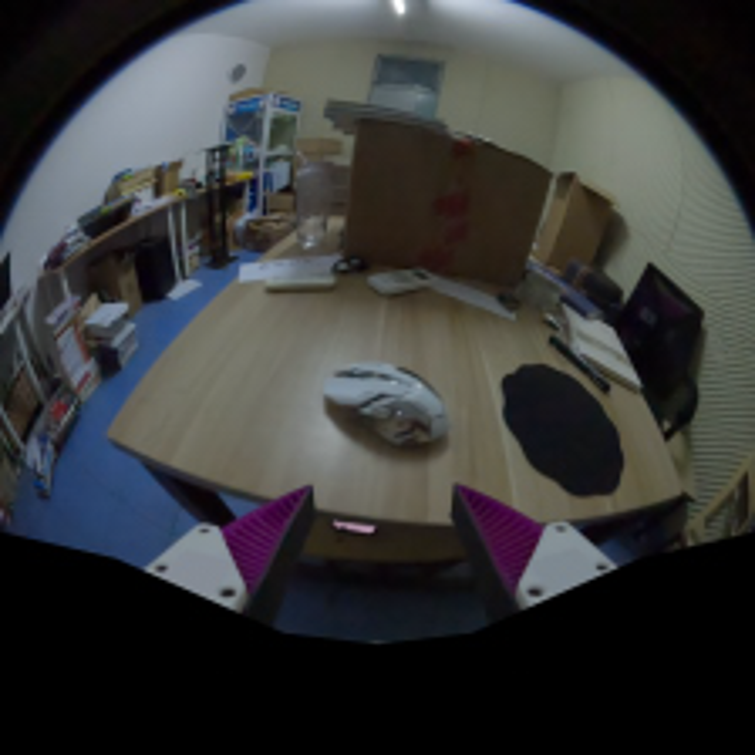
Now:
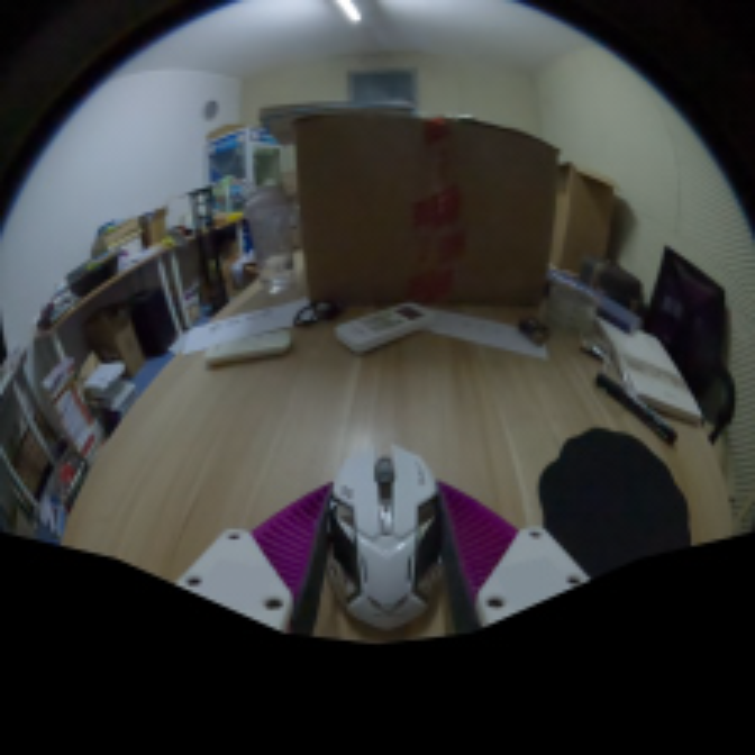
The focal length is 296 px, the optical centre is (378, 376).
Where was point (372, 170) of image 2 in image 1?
[409, 169]
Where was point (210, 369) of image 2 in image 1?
[270, 293]
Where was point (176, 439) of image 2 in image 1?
[251, 336]
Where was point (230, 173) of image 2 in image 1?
[246, 134]
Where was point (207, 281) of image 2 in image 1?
[211, 233]
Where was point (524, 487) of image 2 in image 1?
[492, 382]
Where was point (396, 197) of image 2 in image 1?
[422, 191]
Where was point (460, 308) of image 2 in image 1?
[455, 279]
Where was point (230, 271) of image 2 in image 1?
[233, 226]
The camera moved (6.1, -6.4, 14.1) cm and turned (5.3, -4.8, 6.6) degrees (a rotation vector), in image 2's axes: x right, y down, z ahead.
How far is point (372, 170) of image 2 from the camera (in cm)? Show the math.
In image 1: (409, 169)
Lens distortion: too large to triangulate
Depth by eye ≈ 32.9 cm
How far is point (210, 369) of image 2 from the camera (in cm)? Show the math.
In image 1: (270, 293)
Lens distortion: too large to triangulate
Depth by eye ≈ 33.4 cm
